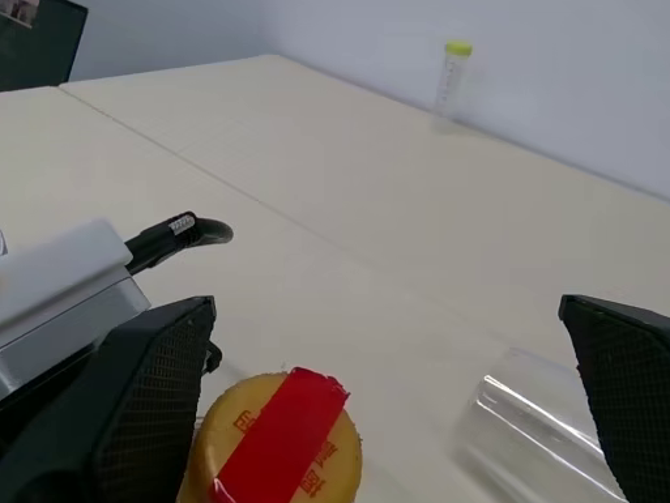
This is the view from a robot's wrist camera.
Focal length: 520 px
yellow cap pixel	(274, 452)
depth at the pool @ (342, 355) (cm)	not in the image
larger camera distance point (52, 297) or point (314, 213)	point (314, 213)
